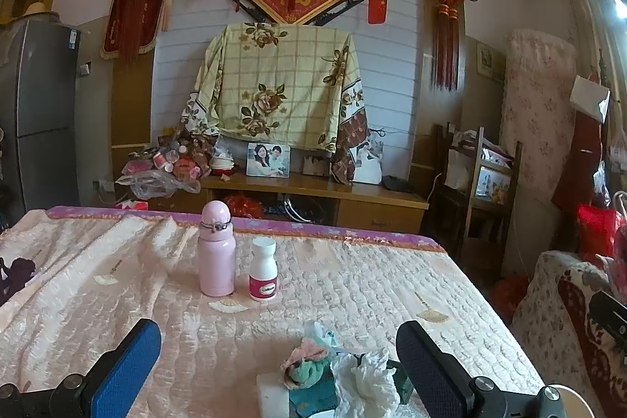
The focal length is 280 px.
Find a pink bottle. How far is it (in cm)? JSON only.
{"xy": [217, 246], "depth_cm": 45.9}
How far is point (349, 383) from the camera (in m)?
0.290
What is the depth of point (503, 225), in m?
1.311
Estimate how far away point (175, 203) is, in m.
1.508
